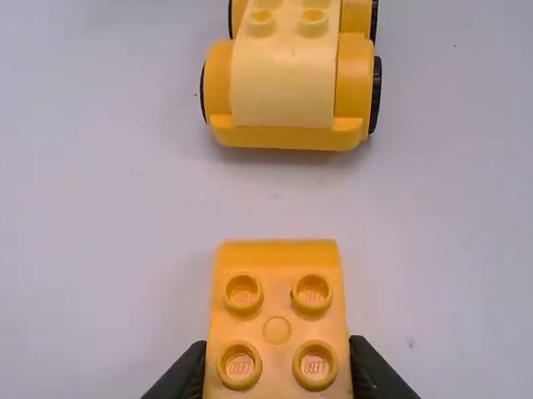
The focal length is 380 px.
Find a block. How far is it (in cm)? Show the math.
Position in the image: (278, 327)
Edge pixels: (207, 346), (347, 346)
Size in the image = 347 − 207 = 140 px
Physical size ≈ 3.2 cm
Distance = focal length × physical size / size in the image = 380 × 3.2 / 140 = 8.7 cm
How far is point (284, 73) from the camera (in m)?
0.12
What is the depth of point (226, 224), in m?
0.13
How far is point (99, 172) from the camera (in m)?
0.15
